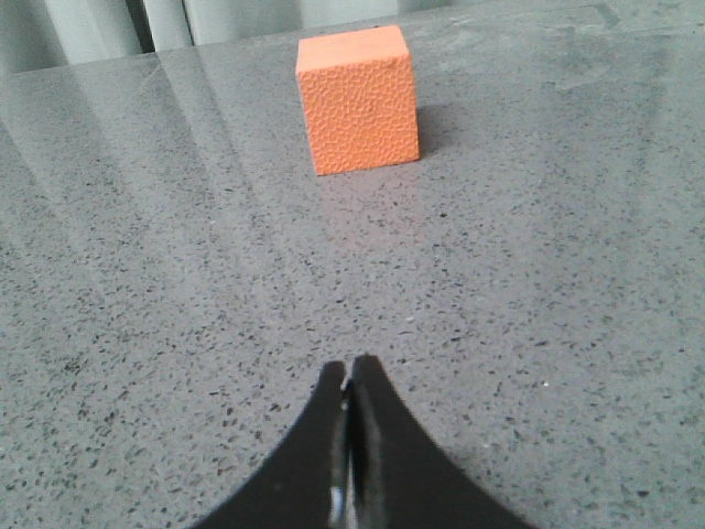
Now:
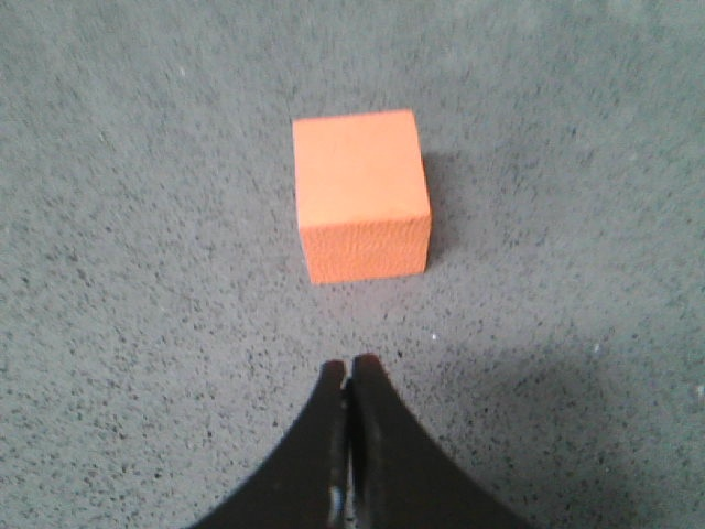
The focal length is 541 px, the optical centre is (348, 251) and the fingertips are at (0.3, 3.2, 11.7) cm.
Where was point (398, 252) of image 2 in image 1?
[389, 119]
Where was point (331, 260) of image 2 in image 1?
[329, 131]
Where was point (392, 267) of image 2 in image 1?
[387, 145]
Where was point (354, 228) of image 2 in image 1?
[344, 75]
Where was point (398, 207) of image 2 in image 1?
[380, 49]
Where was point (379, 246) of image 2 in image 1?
[370, 107]
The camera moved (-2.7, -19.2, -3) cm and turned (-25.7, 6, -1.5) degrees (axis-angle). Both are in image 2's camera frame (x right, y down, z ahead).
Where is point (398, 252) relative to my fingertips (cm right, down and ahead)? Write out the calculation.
Match in image 1: (389, 119)
Lens distortion: small
With the camera's turn undone = (389, 119) rotated by (25.7, -6, 1.5) degrees = (342, -192)
Disparity in y = -192 − 252 = -444 px
Pixels from centre = -192 − 251 = -443 px
Depth = (focal length × move down − pixels from centre × move ahead) ÷ disparity = (541 × (-19.2) − (-443) × (-3)) ÷ (-444) = (-10387.2 − 1329) ÷ (-444) = -11716.2 ÷ (-444) = 26.4 cm
Right of the camera = (x − centre x) × depth ÷ focal length = (398 − 348) × 26.4 ÷ 541 = 2.4 cm
Down from the camera = (y − centre y) × depth ÷ focal length = (252 − 251) × 26.4 ÷ 541 = 0.0 cm
Offset = (right, down, depth) − fingertips = (2.4, 0.0, 26.4) − (0.3, 3.2, 11.7) = (2.1, -3.2, 14.7) cm
Would the fingertips close on that exact spot? no
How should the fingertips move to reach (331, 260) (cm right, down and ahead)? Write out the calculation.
Match in image 1: (329, 131)
Lens distortion: small
With the camera's turn undone = (329, 131) rotated by (25.7, -6, 1.5) degrees = (267, -180)
Disparity in y = -180 − 260 = -440 px
Pixels from centre = -180 − 251 = -431 px
Depth = (focal length × move down − pixels from centre × move ahead) ÷ disparity = (541 × (-19.2) − (-431) × (-3)) ÷ (-440) = (-10387.2 − 1293) ÷ (-440) = -11680.2 ÷ (-440) = 26.5 cm
Right of the camera = (x − centre x) × depth ÷ focal length = (331 − 348) × 26.5 ÷ 541 = -0.8 cm
Down from the camera = (y − centre y) × depth ÷ focal length = (260 − 251) × 26.5 ÷ 541 = 0.4 cm
Offset = (right, down, depth) − fingertips = (-0.8, 0.4, 26.5) − (0.3, 3.2, 11.7) = (-1.1, -2.8, 14.8) cm
Would the fingertips close on that exact spot? no
